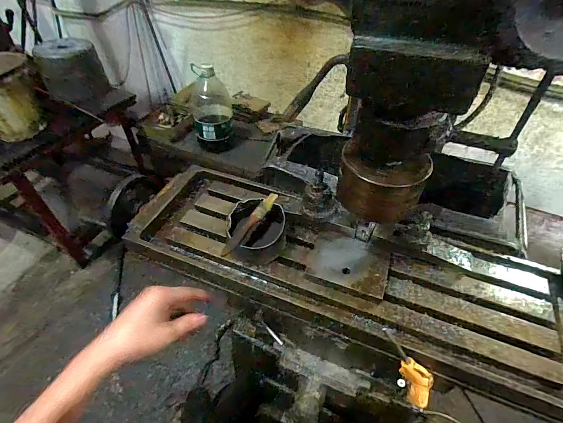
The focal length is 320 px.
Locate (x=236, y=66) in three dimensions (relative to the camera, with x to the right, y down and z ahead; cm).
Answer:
(-26.0, -83.2, 181.0)

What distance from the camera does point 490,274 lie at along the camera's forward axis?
0.54 m

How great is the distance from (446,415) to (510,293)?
832 mm

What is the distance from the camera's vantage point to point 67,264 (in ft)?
4.97

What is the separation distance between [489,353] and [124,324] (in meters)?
0.48

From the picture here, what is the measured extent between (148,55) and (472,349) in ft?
7.14

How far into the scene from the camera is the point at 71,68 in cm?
126.6

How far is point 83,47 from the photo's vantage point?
1324mm

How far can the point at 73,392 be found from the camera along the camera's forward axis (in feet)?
1.02

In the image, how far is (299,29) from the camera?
5.124ft

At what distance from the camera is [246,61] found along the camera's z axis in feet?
5.75

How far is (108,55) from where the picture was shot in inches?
74.32

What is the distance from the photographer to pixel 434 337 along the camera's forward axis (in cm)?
47.0

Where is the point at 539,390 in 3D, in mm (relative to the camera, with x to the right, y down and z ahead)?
(355, 245, 434)

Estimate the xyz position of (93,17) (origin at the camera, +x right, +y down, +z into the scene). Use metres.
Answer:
(-1.025, -1.056, 1.721)

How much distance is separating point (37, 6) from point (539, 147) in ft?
9.04

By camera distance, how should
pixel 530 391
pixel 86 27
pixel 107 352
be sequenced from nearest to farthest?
pixel 107 352, pixel 530 391, pixel 86 27

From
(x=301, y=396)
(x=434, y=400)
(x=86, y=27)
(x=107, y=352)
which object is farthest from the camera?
(x=86, y=27)

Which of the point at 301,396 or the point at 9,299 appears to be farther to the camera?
the point at 9,299

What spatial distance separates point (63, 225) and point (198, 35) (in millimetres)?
1277

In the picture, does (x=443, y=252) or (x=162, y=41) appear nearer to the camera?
(x=443, y=252)

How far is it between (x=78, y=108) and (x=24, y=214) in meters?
0.81

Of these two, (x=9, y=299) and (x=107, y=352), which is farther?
(x=9, y=299)
